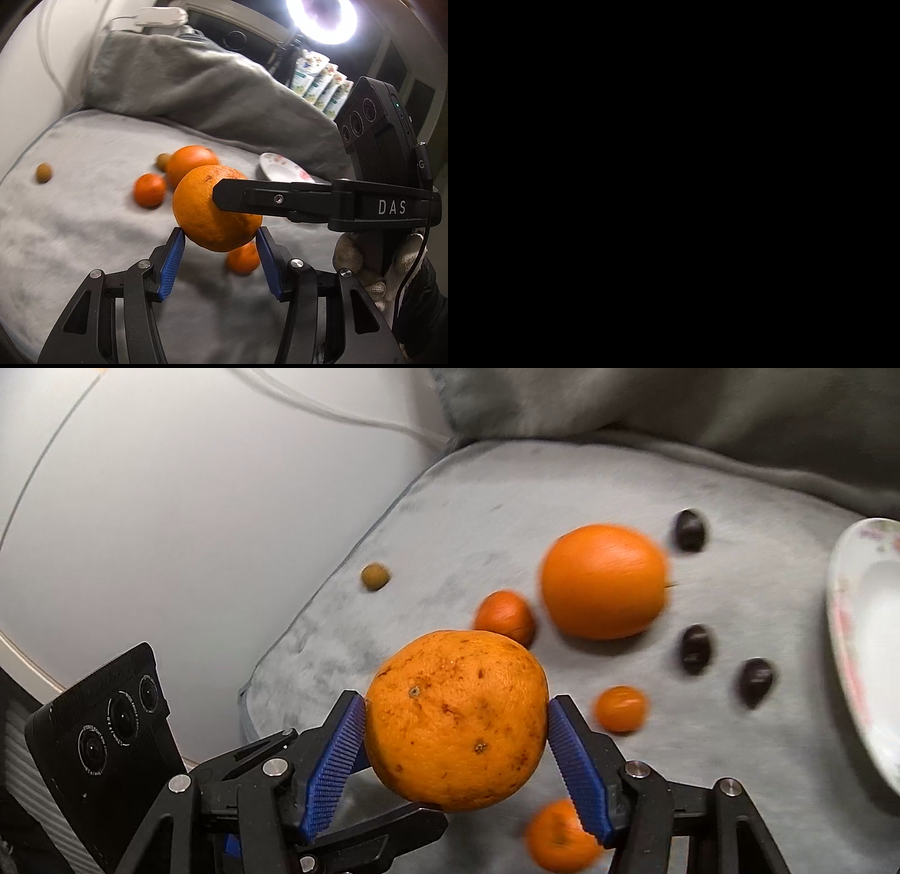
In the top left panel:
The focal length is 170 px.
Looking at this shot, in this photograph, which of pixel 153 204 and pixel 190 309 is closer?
pixel 190 309

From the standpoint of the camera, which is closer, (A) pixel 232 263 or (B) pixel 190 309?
(B) pixel 190 309

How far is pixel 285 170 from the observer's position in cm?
40.7

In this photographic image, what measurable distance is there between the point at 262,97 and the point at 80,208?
0.40m

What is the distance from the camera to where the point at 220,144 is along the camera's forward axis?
39.6 cm

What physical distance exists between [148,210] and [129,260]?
0.228 ft

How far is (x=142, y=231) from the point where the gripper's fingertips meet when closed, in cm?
9.1

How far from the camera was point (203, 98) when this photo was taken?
33.7 cm

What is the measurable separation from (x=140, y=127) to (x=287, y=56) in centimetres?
44.6

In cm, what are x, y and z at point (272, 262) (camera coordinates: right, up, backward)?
(2.7, -4.0, -8.1)

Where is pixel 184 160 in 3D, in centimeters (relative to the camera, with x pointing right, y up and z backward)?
(-4.5, 3.1, -21.0)

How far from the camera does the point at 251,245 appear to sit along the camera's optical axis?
172 millimetres

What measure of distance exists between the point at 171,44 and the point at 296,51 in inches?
14.19

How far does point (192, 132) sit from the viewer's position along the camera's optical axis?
38.6cm

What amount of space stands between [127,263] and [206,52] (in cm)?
38.2

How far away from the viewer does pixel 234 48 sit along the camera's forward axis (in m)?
1.32

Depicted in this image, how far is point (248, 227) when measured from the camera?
11.3 cm

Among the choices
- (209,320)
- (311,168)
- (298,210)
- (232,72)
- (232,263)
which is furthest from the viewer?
(311,168)

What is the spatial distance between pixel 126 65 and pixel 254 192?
0.38 m

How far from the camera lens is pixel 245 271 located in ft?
0.54

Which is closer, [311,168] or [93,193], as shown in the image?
[93,193]

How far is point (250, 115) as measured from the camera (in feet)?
1.23

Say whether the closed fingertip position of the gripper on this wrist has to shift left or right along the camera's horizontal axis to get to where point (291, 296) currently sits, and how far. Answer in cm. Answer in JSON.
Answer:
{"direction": "right", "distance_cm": 3.2}

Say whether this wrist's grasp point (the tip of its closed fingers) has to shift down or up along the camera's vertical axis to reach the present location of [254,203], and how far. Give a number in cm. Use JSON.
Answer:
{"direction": "up", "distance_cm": 2.6}

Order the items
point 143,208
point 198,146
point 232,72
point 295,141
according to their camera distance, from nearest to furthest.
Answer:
1. point 143,208
2. point 198,146
3. point 232,72
4. point 295,141

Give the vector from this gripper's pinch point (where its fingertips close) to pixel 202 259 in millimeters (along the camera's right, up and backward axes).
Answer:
(-20, -43, -40)

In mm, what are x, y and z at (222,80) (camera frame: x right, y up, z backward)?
(2, 222, -314)
